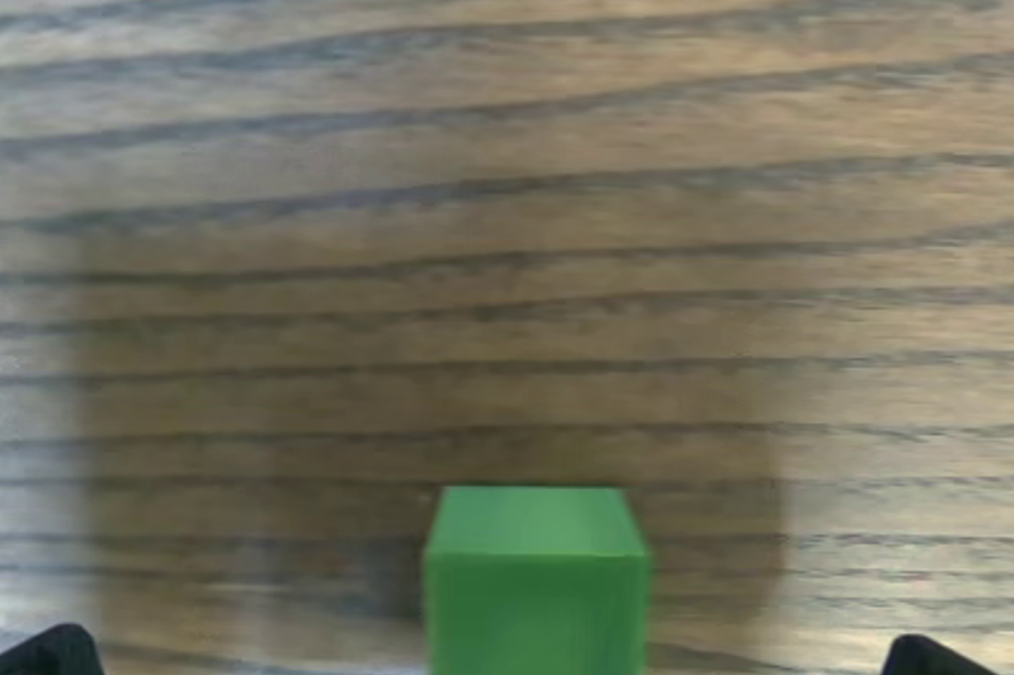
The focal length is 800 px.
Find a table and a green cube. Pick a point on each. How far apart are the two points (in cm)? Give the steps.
Table: pixel (974, 206), depth ≈ 11.3 cm
Green cube: pixel (536, 613), depth ≈ 9.7 cm
Gap in the image plane ≈ 8.4 cm
Depth gap = 11.3 − 9.7 = 1.6 cm
Total distance = √(gap in the image plane² + depth gap²) = √(8.4² + 1.6²) = 8.6 cm
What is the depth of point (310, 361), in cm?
12.0
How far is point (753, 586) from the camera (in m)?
0.124
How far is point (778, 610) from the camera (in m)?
0.125
